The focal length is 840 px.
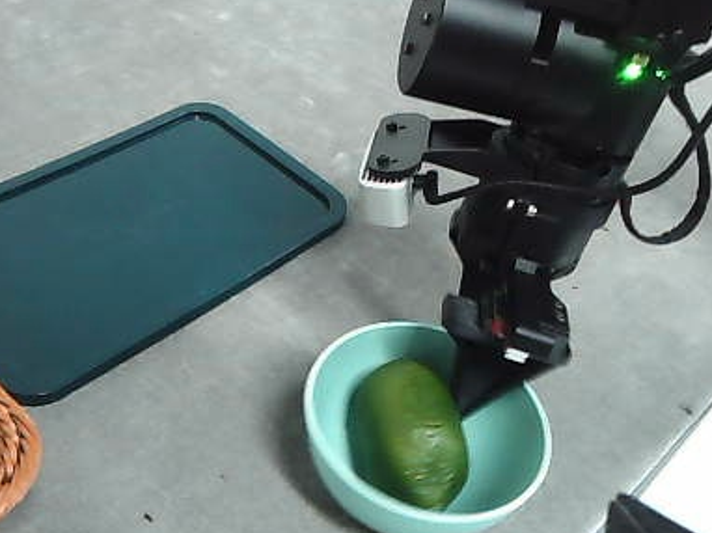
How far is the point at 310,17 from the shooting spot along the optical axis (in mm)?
784

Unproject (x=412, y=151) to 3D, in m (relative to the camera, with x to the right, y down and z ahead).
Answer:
(0.028, -0.056, 0.425)

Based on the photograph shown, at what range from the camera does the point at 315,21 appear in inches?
30.73

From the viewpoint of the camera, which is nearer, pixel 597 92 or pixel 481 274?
pixel 597 92

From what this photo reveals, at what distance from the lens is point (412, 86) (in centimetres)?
38.0

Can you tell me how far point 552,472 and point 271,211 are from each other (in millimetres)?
250

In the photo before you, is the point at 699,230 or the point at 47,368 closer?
the point at 47,368

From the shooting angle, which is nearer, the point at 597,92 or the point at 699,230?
the point at 597,92

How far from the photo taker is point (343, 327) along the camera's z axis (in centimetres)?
51.9

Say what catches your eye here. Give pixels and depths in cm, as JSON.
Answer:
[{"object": "dark-green avocado", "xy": [409, 433], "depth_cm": 40.7}, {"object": "dark green tray", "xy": [118, 235], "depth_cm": 53.6}, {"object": "teal bowl", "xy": [321, 416], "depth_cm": 43.7}]

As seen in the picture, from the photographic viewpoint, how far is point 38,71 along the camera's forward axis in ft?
2.141

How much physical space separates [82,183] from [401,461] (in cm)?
30.3

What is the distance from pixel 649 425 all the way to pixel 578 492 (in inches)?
2.86

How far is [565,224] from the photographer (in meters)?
0.412

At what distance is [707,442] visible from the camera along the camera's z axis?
504 millimetres

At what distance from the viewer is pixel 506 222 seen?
16.34 inches

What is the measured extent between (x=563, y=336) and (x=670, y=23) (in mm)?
147

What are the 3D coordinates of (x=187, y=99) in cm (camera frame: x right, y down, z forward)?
(-13.2, -13.0, 66.2)
